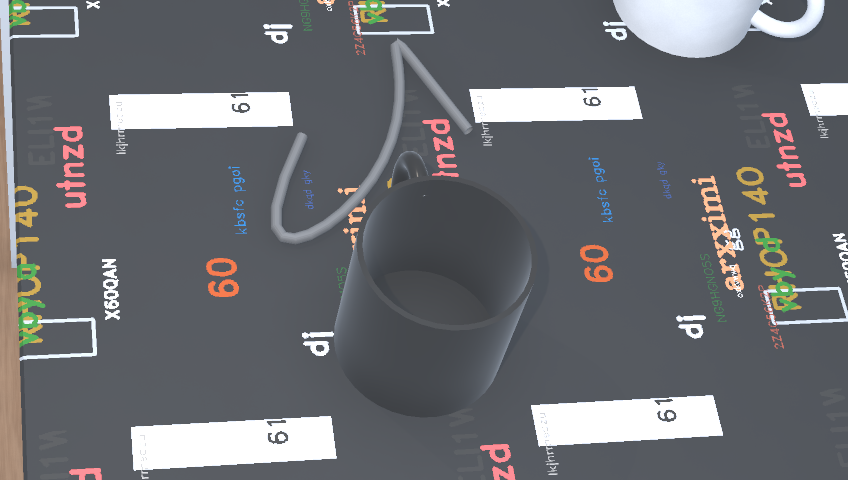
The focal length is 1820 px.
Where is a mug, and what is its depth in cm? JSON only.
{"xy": [435, 277], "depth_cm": 100.4}
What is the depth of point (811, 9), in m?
1.091
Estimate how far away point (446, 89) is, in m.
1.082
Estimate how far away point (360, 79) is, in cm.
107.5
